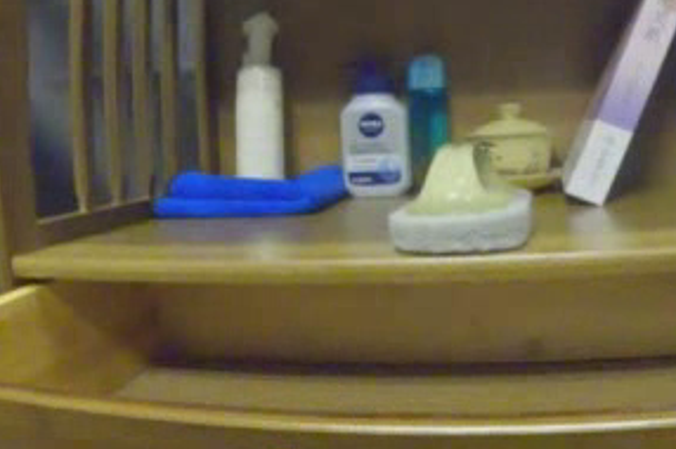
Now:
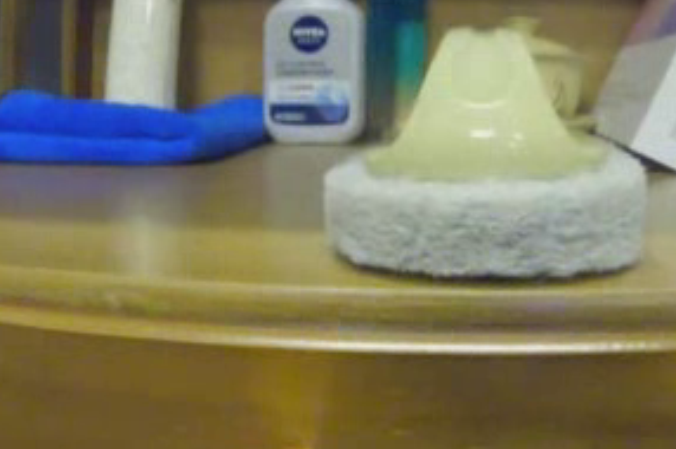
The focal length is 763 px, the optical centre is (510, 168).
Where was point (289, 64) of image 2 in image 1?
[359, 146]
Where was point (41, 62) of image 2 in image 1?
[188, 150]
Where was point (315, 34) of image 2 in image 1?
[375, 125]
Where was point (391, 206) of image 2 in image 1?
[415, 226]
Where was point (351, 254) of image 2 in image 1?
[400, 247]
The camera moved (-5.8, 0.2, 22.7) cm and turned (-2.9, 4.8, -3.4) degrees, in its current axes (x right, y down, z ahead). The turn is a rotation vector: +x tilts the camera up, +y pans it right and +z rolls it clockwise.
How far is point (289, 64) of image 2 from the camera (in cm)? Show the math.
Same point in image 1: (359, 146)
Lens distortion: too large to triangulate
Estimated depth ≈ 43.1 cm
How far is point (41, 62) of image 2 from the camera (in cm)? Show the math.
Same point in image 1: (188, 150)
Lens distortion: too large to triangulate
Estimated depth ≈ 40.3 cm
